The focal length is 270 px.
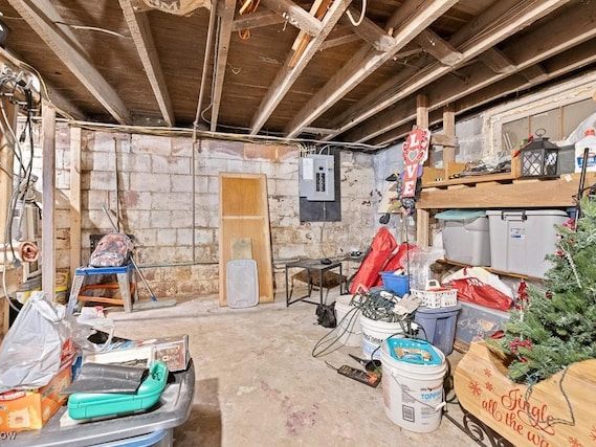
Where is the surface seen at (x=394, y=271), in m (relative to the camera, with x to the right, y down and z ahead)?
(0.92, 0.46, 2.62)

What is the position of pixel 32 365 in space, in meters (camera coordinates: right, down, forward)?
(-0.96, 0.52, 0.97)

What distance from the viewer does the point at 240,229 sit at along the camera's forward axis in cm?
368

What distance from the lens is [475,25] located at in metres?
1.74

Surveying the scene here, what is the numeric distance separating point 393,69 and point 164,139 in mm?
2868

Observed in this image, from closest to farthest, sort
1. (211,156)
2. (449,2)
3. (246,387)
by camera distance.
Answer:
(449,2) < (246,387) < (211,156)

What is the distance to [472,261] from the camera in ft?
7.49

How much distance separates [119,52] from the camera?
2059 mm

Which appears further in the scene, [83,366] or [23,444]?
[83,366]

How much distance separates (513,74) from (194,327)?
370 centimetres

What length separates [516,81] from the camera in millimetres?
2328

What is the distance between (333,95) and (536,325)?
2135mm

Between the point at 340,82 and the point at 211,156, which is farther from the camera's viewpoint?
the point at 211,156

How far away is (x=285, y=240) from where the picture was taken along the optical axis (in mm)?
4122

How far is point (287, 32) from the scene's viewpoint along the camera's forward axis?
6.11 feet

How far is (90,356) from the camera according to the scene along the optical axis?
1162 millimetres

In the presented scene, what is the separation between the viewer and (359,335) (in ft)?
7.73

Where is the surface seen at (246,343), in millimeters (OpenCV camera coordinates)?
(-459, 1068, 2408)

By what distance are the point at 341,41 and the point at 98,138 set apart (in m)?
3.18

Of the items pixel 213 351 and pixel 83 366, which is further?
pixel 213 351

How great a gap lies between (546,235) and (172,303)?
364 centimetres

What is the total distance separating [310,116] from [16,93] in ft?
7.63

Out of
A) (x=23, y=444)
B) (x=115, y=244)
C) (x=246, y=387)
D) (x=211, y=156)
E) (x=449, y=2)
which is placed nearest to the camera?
(x=23, y=444)
